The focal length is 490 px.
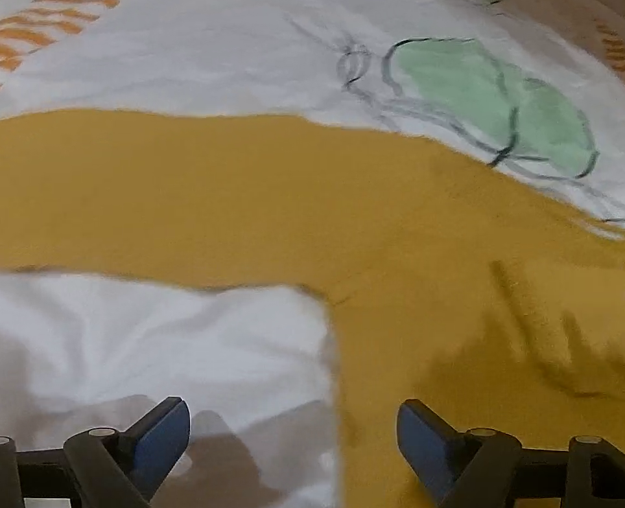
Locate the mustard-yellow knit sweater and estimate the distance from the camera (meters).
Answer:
(526, 332), 0.219 meters

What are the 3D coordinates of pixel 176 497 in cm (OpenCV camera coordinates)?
(-4.2, 7.5, 13.2)

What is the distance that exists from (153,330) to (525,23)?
802mm

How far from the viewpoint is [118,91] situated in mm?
275

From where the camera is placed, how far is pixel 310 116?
1.018ft

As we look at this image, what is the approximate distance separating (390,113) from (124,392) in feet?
0.909

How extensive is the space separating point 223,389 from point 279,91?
0.230 meters

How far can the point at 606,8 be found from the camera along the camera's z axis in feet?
2.961

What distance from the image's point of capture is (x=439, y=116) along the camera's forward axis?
0.365m

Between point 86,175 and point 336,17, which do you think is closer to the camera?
point 86,175

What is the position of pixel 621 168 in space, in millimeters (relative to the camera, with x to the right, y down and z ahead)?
(306, -91, 402)

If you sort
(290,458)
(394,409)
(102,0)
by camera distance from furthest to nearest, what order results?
(102,0), (394,409), (290,458)

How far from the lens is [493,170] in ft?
1.058

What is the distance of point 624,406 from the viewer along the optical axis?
20.5 cm

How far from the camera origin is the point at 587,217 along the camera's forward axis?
0.313 meters

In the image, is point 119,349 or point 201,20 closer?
point 119,349

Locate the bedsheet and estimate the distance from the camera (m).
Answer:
(203, 27), 0.372 m

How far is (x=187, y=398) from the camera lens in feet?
0.512

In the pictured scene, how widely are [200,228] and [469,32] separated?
1.683 feet
